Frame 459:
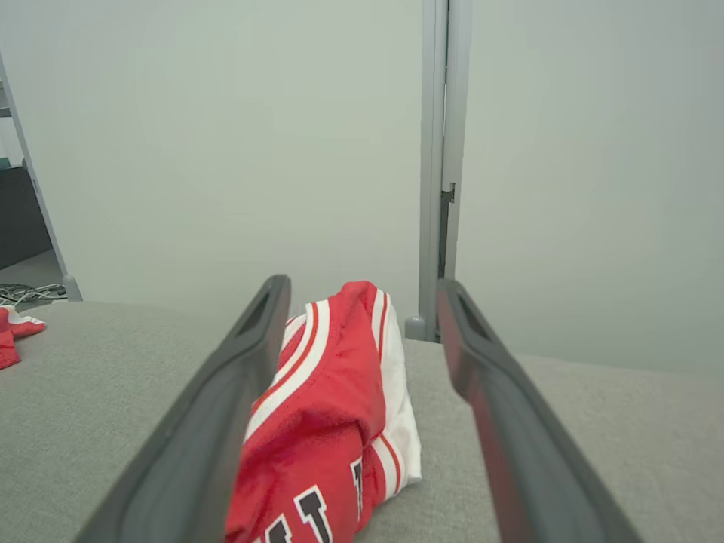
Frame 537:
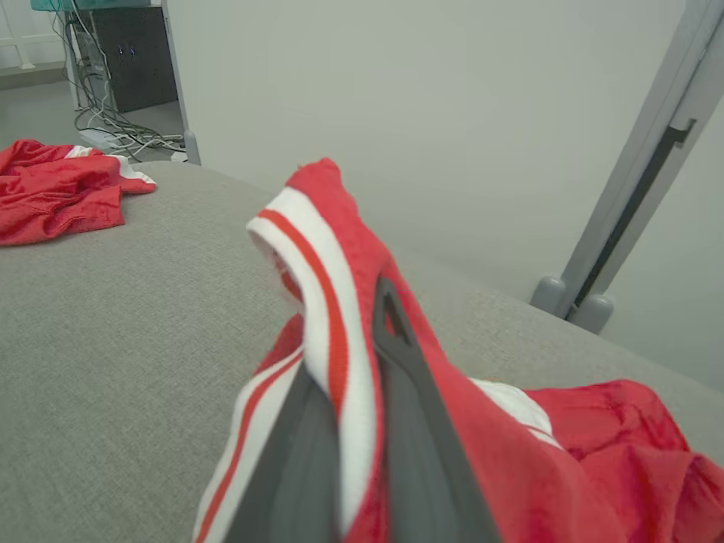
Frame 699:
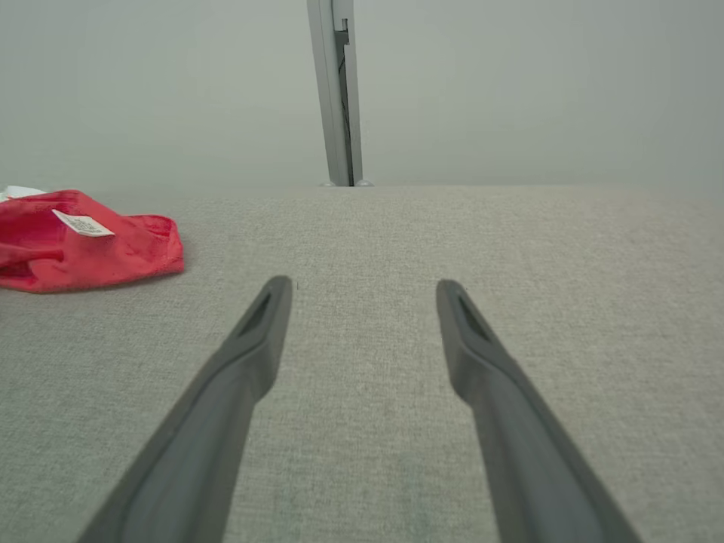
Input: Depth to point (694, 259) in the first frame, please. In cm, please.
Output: 53.4
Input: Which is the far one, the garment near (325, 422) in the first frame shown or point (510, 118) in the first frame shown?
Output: point (510, 118) in the first frame shown
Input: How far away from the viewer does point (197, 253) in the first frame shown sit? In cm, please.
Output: 82.7
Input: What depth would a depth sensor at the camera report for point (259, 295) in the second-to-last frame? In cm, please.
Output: 29.9
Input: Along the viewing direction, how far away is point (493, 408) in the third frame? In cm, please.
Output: 7.1
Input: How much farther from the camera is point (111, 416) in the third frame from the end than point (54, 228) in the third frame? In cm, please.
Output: 5.3
